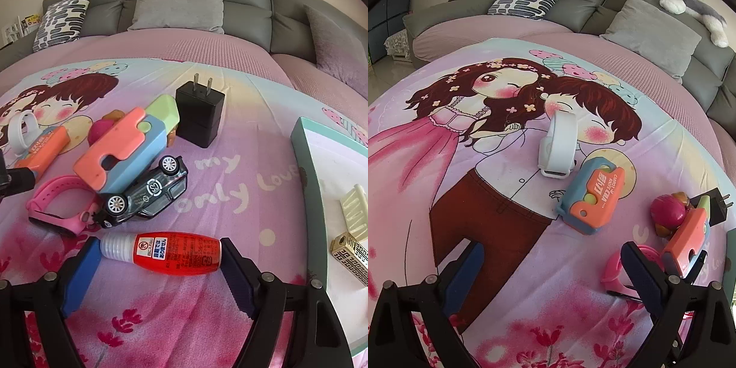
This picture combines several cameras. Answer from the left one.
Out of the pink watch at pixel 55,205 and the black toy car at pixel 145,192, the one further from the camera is the pink watch.
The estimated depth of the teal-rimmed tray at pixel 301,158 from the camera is 5.3 in.
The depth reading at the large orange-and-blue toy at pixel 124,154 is 4.7 in.
